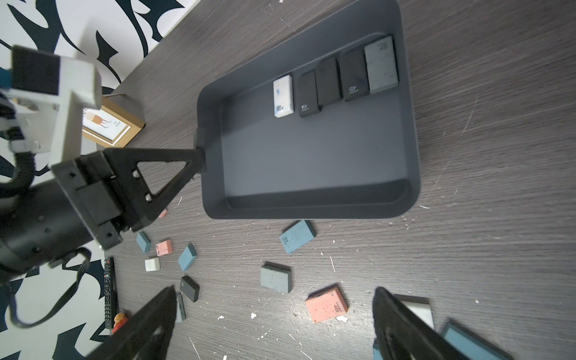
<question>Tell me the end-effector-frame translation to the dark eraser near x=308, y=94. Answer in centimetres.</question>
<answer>right 3.5, up 6.6, forward 20.1</answer>
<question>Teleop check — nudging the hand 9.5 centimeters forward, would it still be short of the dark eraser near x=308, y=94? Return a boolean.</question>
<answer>True</answer>
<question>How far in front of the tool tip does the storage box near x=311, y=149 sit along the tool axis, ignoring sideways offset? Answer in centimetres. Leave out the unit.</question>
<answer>18.1</answer>
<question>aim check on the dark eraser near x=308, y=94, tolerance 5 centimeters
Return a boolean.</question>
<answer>False</answer>
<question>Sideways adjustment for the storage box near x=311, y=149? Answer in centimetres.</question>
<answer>right 3.9</answer>
